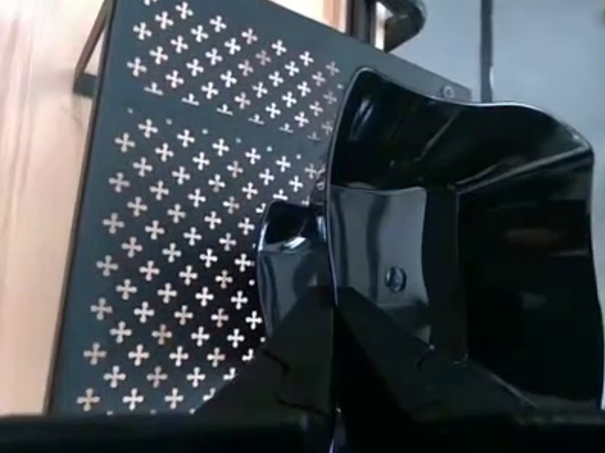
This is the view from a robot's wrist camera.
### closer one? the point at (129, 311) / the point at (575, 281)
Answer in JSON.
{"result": "point at (575, 281)"}

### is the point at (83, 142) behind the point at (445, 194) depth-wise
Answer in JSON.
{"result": true}

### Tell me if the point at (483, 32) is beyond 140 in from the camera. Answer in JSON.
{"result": false}

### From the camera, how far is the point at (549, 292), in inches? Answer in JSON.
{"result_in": 6.0}

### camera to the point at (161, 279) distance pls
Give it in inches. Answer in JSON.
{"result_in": 7.6}

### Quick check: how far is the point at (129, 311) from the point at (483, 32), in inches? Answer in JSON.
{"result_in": 82.7}

